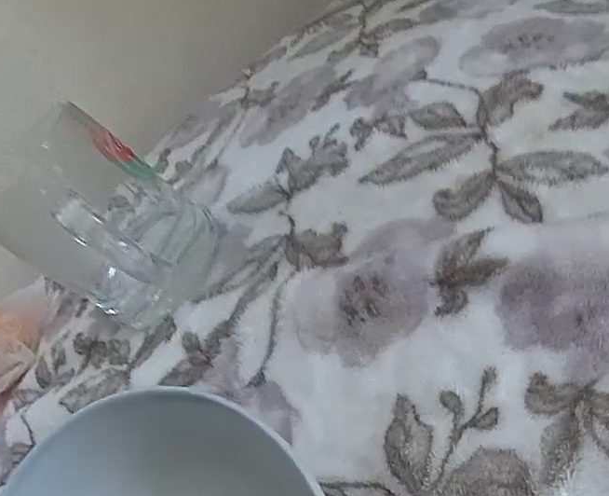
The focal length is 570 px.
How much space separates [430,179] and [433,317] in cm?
7.2

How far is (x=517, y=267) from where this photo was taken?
0.186 metres

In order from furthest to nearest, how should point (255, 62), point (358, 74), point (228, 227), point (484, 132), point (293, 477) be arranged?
point (255, 62), point (358, 74), point (228, 227), point (484, 132), point (293, 477)

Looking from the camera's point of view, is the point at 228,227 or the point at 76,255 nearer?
the point at 76,255

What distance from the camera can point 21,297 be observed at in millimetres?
416

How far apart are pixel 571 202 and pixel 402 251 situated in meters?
0.067

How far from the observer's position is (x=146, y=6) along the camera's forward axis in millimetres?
453

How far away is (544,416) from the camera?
148 millimetres

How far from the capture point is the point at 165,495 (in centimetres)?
14.2

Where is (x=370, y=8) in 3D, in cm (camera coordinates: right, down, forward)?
(4.4, -18.3, 40.3)

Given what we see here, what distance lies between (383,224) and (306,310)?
0.048 meters

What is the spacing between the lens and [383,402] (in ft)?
0.604

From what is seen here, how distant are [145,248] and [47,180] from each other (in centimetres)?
6.4

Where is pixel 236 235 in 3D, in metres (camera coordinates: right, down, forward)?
(-0.035, -0.007, 0.304)

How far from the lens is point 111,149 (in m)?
0.274

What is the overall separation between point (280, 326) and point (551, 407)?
121mm

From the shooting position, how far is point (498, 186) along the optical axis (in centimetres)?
21.5

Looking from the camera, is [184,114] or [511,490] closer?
[511,490]

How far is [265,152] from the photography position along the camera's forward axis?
0.343 m

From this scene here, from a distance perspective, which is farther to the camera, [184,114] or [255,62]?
[184,114]

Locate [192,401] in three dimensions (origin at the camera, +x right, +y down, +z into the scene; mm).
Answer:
(-27, 36, 133)

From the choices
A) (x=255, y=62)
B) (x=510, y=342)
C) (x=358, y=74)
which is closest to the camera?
(x=510, y=342)
